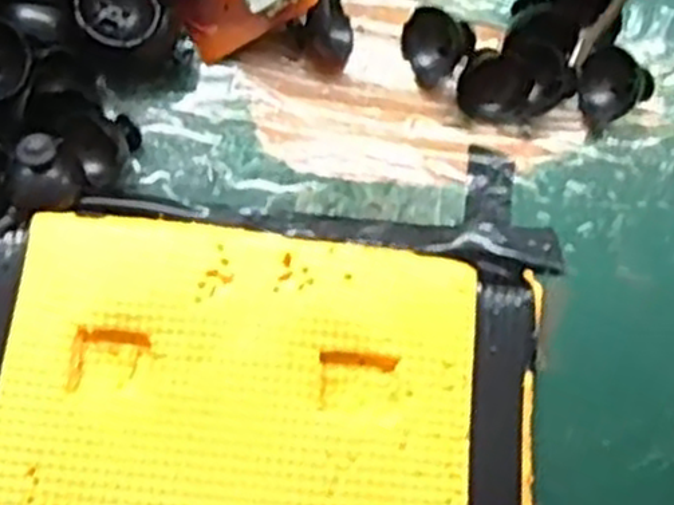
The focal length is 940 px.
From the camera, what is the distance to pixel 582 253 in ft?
1.103

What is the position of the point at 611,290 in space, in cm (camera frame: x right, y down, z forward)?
(9.4, 1.2, 33.5)

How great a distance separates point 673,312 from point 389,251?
101 millimetres

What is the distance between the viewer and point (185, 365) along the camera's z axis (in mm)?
303

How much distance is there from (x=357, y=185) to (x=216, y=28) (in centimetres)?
7.6

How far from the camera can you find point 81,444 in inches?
11.62

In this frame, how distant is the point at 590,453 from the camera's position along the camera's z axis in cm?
32.4

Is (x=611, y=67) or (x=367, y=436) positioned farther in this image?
(x=611, y=67)

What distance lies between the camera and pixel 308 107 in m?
0.338

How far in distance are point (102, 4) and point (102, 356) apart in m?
0.119

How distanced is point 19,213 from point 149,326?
58mm

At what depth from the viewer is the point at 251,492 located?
297 mm

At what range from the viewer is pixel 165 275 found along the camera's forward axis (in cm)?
30.5

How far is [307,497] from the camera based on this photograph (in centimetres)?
29.8

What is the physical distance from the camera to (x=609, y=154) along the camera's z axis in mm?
344

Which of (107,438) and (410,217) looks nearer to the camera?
(107,438)

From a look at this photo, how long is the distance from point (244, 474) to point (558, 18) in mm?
190

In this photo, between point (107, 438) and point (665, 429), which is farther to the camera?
point (665, 429)

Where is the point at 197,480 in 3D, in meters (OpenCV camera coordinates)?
(-0.044, 0.070, 0.297)

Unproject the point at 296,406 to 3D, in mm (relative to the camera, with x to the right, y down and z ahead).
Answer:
(-13, 48, 303)

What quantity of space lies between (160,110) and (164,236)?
52 mm
